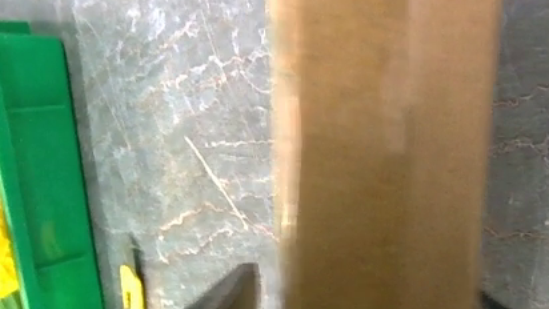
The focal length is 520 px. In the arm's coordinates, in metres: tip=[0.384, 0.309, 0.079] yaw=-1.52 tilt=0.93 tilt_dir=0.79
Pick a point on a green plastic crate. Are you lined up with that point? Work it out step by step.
Green plastic crate: at (21, 64)
Spot straight below the gripper: (459, 228)
Gap right in the image ≈ -0.329 m
Gap up in the image ≈ 0.068 m
Image right, in the arm's axes = (cos(yaw), sin(yaw)) = (cos(-1.52), sin(-1.52)) = (0.051, -0.999)
Image up, in the arm's axes = (-sin(yaw), cos(yaw)) = (0.999, 0.051)
Move = gap right × image right + gap up × image up = -0.329 × (0.051, -0.999) + 0.068 × (0.999, 0.051) = (0.051, 0.332) m
New position = tip + move = (0.384, 0.309) + (0.051, 0.332) = (0.435, 0.641) m
Distance to move = √(0.051² + 0.332²) = 0.336 m
Lined up (within 0.02 m)? 0.336 ≥ 0.02, so no
